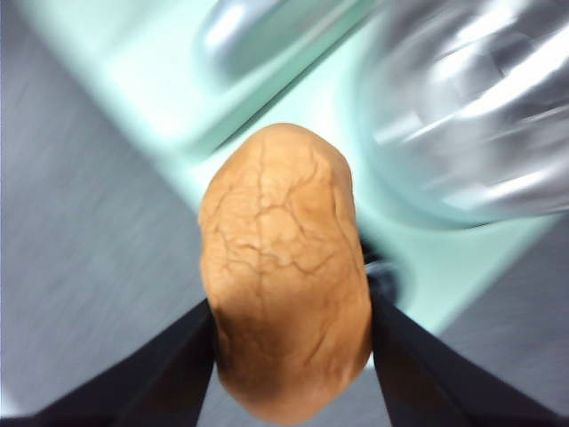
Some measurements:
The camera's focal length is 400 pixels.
According to the wrist camera, the potato sits relative to the claw's center line at 1.8 cm up.
The range from the camera to the potato is 10.7 cm.
The lateral shift required before the jaws line up with the potato is 0.3 cm to the left.
